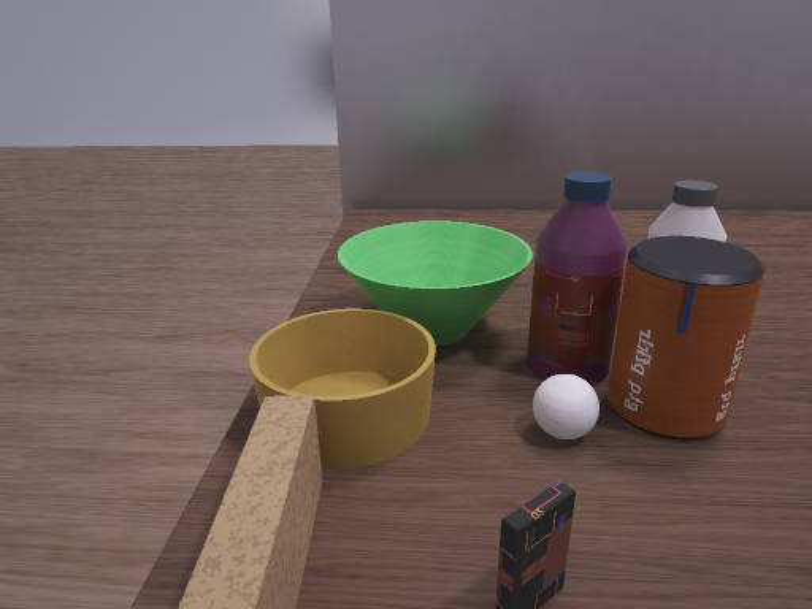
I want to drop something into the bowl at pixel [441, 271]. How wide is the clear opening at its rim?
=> 14.7cm
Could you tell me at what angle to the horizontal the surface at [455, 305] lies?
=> 56 degrees
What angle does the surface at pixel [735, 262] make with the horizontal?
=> 0 degrees
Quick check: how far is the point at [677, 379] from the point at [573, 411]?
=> 6.4cm
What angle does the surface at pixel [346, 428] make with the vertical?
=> 5 degrees
